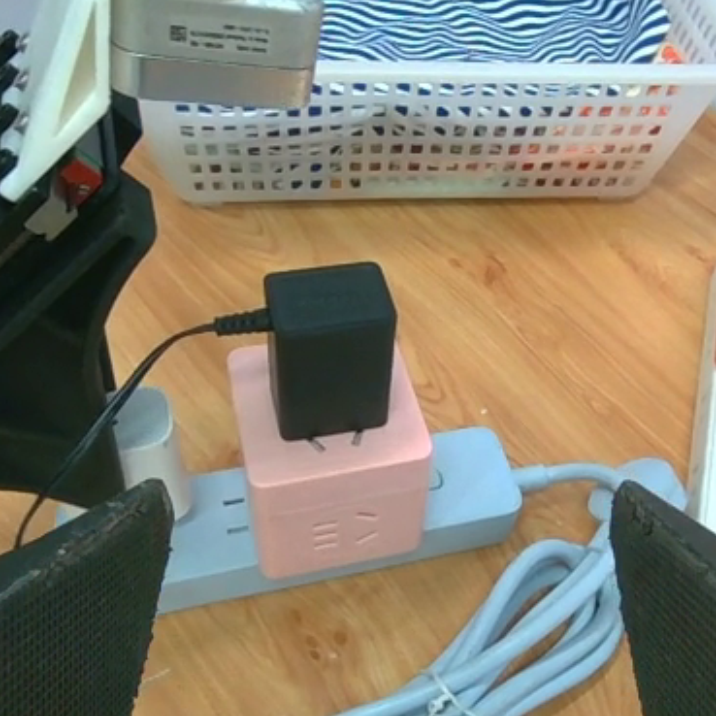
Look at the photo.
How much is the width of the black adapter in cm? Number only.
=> 3.5
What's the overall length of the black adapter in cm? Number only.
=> 5.2
